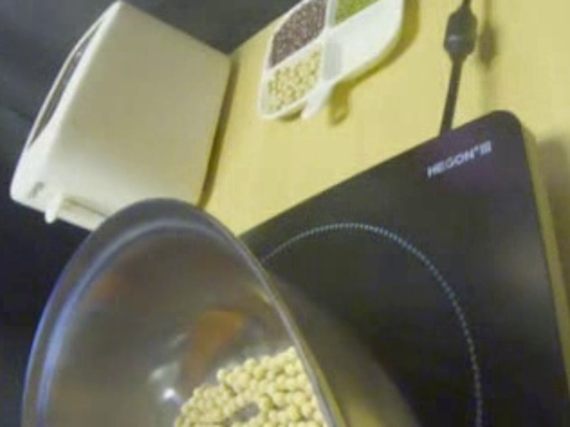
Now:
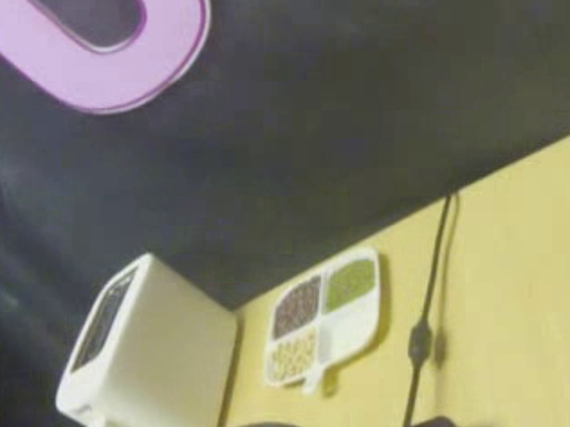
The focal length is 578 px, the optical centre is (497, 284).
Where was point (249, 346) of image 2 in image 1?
[245, 85]
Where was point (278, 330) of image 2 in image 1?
[276, 57]
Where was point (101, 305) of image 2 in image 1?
[65, 72]
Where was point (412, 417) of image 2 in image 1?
[451, 121]
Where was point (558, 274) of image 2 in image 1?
out of view
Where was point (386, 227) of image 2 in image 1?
out of view
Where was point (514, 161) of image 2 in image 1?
out of view
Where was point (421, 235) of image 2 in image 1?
out of view
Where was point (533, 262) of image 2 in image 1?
out of view
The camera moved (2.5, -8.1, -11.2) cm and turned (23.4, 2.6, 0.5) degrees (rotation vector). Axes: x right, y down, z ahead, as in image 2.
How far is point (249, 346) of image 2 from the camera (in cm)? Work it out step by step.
Match in image 1: (245, 85)
Lens distortion: too large to triangulate
Depth ≈ 64.7 cm
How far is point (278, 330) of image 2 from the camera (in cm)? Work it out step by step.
Match in image 1: (276, 57)
Lens distortion: too large to triangulate
Depth ≈ 60.2 cm
